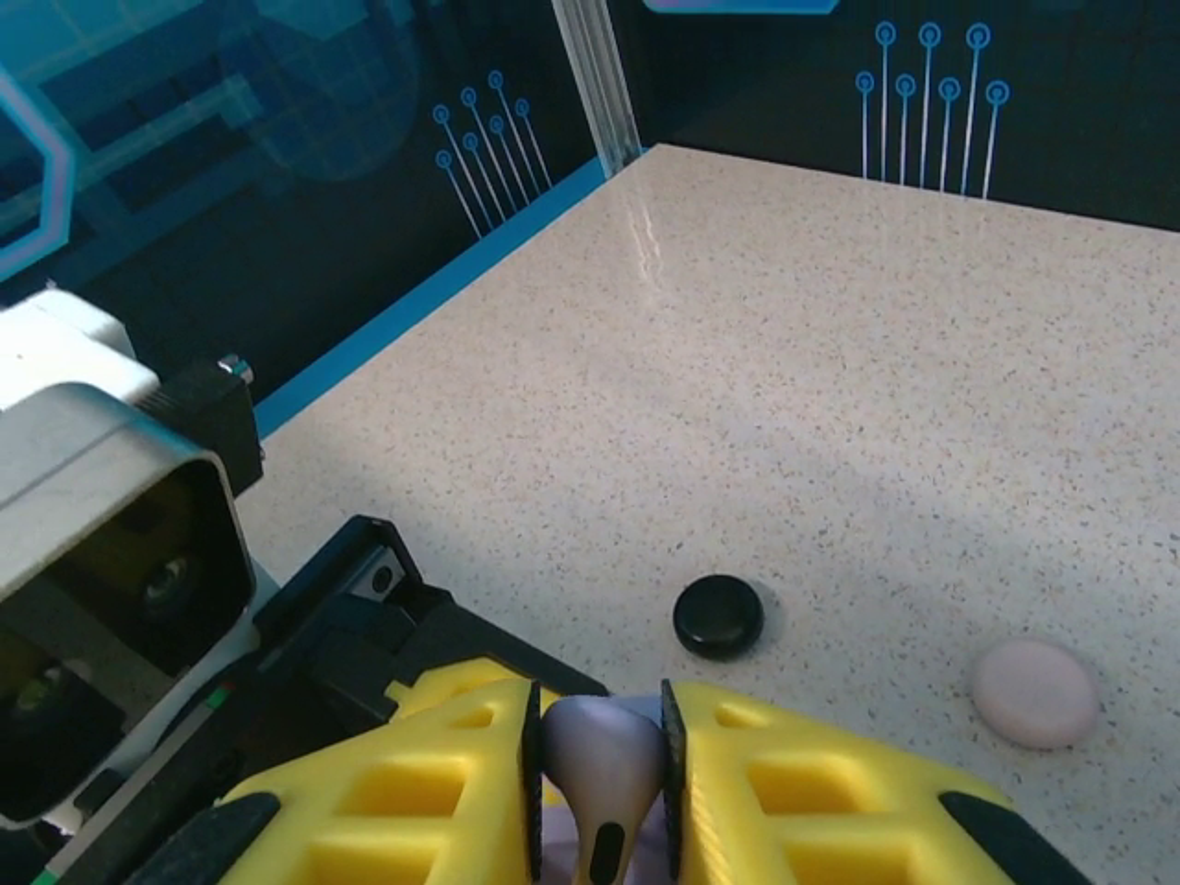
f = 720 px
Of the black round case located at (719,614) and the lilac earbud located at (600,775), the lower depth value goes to the lilac earbud.
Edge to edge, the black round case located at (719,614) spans 2 inches.
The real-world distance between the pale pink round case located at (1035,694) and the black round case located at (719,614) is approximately 6 inches.
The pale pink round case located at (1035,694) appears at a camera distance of 12 inches.
